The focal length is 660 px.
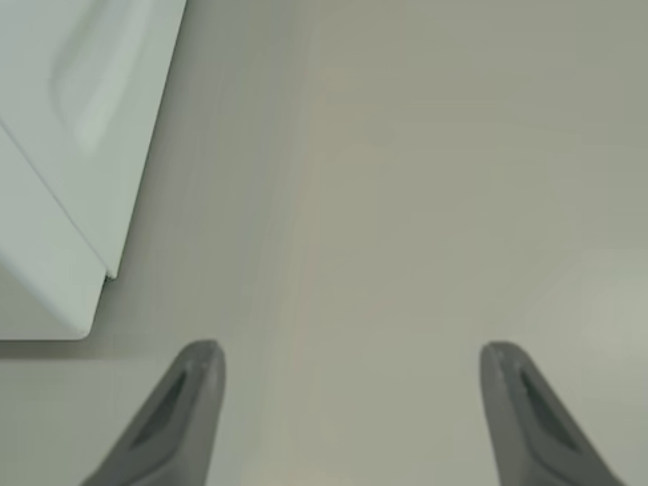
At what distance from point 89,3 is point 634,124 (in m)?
0.334

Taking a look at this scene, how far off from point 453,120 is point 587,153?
3.50 inches

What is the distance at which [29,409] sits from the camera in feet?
1.160

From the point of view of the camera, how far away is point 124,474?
7.9 cm

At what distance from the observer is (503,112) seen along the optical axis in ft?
1.483

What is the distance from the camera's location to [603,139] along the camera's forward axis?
0.428 metres

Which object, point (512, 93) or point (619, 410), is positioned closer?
point (619, 410)

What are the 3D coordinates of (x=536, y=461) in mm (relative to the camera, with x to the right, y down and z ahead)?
(29, 30, 87)

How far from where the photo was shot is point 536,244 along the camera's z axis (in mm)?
385

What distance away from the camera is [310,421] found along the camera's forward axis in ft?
1.091

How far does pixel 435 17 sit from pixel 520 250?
0.219 meters

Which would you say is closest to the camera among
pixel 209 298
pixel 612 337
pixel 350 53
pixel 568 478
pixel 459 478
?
pixel 568 478

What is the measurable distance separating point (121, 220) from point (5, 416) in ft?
0.429

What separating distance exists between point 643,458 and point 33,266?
304 millimetres

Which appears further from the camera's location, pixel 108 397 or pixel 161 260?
pixel 161 260

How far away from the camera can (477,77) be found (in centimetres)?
47.4

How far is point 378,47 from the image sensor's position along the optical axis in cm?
50.4

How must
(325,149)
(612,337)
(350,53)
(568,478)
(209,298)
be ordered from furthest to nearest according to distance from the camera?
(350,53)
(325,149)
(209,298)
(612,337)
(568,478)

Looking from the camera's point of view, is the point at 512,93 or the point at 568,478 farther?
the point at 512,93

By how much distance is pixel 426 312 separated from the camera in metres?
0.365

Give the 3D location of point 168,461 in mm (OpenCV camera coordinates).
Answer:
(-21, 28, 81)

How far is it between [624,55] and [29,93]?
38.2 centimetres

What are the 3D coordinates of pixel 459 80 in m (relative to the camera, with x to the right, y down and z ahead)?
(0.092, -0.111, 0.474)
